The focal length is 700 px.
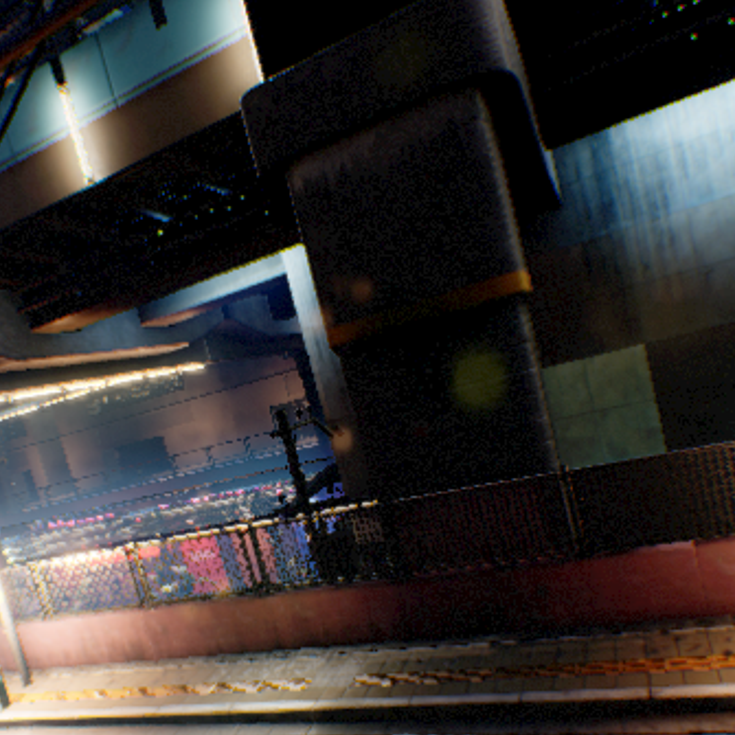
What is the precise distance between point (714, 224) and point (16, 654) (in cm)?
1899

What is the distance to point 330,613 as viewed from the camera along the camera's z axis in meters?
11.0

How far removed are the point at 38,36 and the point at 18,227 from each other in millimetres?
15624

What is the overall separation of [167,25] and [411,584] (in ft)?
35.9

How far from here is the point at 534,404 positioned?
11.6m

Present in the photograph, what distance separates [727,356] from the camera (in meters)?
19.5

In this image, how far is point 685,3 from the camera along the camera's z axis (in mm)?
14195

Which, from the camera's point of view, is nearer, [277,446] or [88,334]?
[88,334]

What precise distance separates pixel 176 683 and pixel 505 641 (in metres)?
5.40

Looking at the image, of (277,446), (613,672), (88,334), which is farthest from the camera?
(277,446)

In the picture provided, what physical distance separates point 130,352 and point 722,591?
19.8 metres

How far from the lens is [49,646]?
42.2ft

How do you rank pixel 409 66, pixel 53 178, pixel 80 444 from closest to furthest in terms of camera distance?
1. pixel 409 66
2. pixel 53 178
3. pixel 80 444

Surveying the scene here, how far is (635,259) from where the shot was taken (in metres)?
20.0

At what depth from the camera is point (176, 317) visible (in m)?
25.0

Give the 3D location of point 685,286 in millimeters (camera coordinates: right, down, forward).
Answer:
(7800, -1820, 19723)

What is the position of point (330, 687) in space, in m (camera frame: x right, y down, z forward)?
(-0.55, 4.62, 9.55)

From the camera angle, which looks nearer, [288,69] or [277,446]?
[288,69]

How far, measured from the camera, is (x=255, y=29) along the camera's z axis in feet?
40.8

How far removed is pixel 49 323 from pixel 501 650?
15.4m

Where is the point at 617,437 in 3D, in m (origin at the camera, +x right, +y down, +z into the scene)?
(6.63, 2.10, 20.36)

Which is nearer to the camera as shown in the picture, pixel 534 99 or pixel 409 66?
pixel 409 66

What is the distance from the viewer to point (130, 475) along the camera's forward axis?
217 ft
